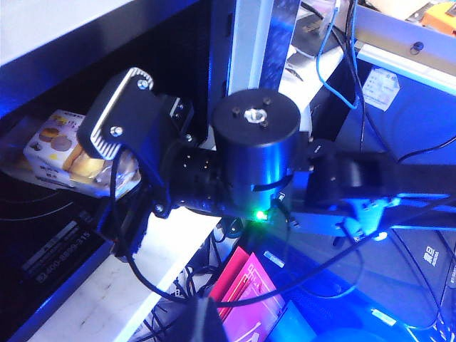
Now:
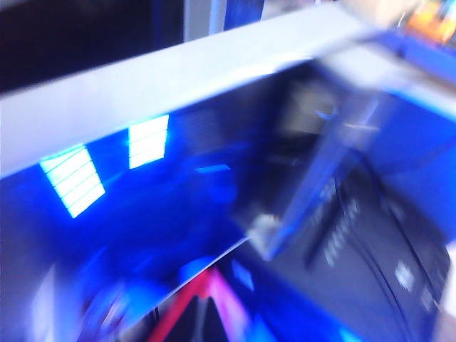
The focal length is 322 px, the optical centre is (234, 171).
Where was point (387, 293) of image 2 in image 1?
[415, 271]
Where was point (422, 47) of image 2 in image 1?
[440, 35]
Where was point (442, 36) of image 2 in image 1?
out of view
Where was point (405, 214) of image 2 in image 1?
hidden
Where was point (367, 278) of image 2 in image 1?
[395, 257]
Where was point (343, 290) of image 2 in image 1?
[373, 269]
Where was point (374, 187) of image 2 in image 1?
hidden
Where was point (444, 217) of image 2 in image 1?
out of view
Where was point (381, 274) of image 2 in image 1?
[408, 254]
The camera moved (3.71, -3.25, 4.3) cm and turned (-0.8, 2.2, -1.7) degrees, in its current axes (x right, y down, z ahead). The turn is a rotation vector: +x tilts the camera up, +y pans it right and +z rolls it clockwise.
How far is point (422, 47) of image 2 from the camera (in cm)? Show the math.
In image 1: (440, 35)
Lens distortion: small
Corrected for the turn = (440, 35) rotated by (0.8, -2.2, 1.7) degrees = (428, 39)
Disparity in y = 39 - 47 = -8 px, too small to triangulate
Depth ≈ 58.6 cm
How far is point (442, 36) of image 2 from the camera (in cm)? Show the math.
In image 1: out of view, so can't triangulate
Depth ≈ 60.0 cm
